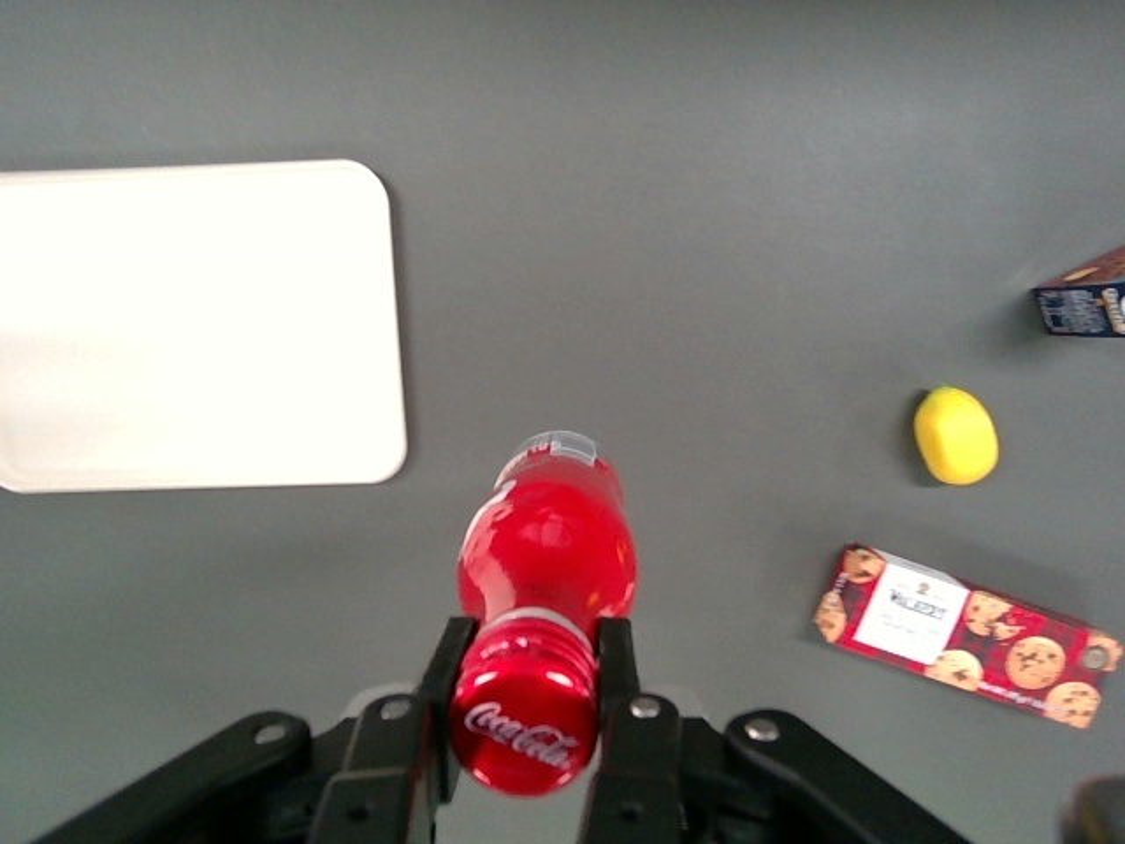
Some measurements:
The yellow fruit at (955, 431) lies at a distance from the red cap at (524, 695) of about 522 millimeters.
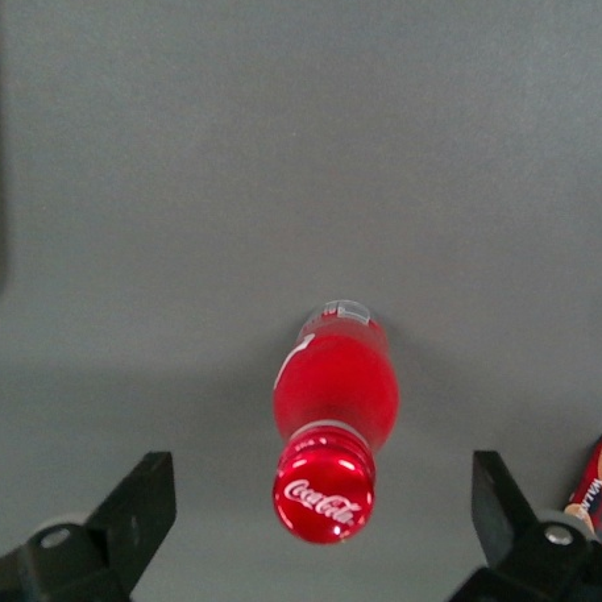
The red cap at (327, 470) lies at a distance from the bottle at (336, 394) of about 41 millimeters.
